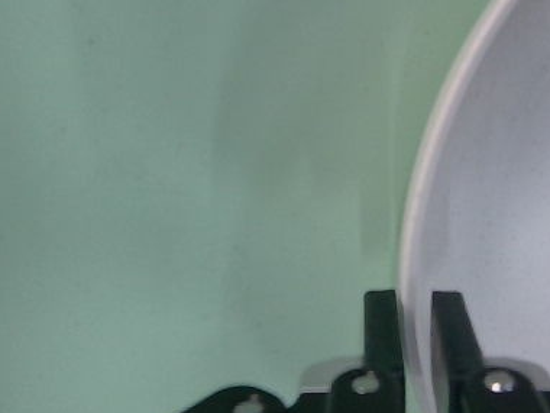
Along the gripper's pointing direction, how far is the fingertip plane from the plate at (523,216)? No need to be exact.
4 cm.
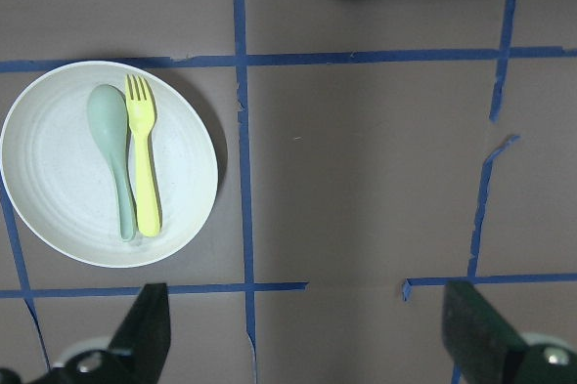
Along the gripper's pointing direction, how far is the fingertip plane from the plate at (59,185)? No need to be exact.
28 cm.
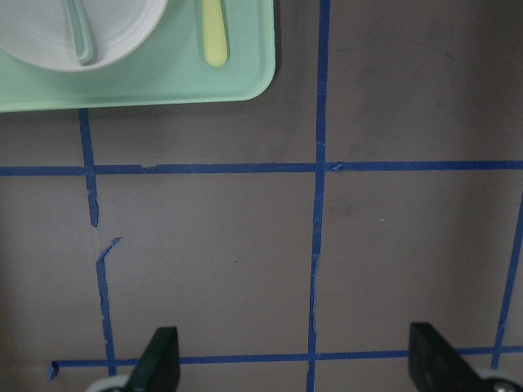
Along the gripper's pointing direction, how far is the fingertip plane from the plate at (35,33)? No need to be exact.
22 cm.
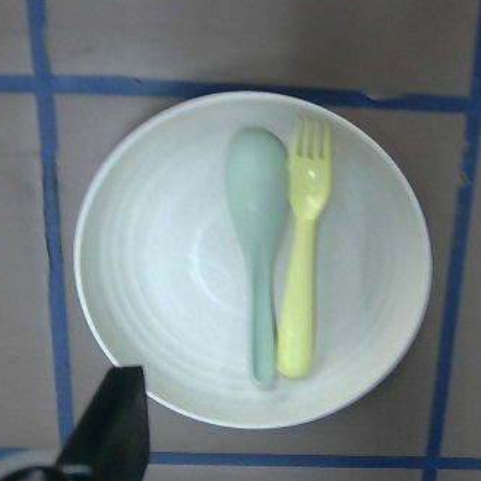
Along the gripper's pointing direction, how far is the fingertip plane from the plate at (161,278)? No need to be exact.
24 cm.
